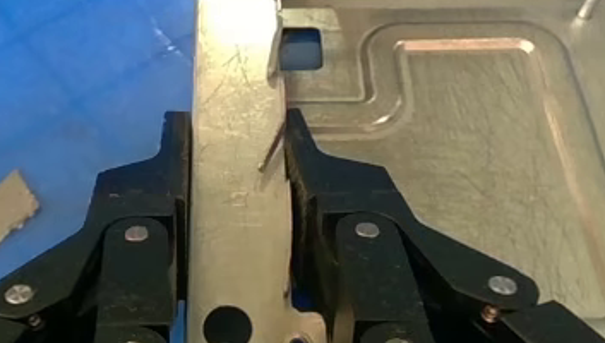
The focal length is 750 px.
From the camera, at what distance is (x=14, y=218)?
0.282m

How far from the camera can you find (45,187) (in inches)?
11.50

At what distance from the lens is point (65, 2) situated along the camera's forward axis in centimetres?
35.4

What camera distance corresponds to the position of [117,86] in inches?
12.72

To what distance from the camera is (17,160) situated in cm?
29.9

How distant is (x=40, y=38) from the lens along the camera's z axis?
339mm

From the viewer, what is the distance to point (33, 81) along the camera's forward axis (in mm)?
323

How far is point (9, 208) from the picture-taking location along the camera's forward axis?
0.285 metres

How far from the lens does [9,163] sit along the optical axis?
0.977 feet
